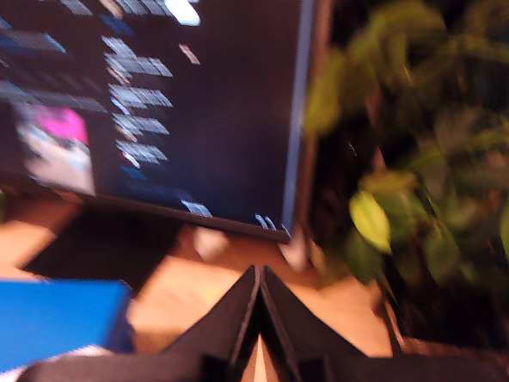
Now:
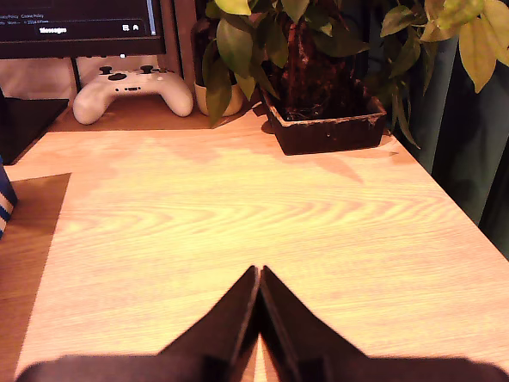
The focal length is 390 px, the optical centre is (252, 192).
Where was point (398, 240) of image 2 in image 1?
out of view
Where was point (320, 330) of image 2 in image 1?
on the gripper
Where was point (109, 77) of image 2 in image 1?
hidden
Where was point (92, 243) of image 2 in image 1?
out of view
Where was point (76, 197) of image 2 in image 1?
hidden
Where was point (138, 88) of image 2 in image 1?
hidden
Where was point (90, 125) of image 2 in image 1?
[206, 256]
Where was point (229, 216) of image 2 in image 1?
out of view
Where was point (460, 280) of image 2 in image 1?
out of view
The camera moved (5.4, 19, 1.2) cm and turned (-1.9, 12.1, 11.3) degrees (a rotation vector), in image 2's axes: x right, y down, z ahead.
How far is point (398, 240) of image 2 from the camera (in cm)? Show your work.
Match in image 1: out of view, so can't triangulate
Depth ≈ 33.3 cm
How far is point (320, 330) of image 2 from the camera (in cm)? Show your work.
Match in image 1: it moves with the camera, so can't triangulate
Depth ≈ 8.8 cm
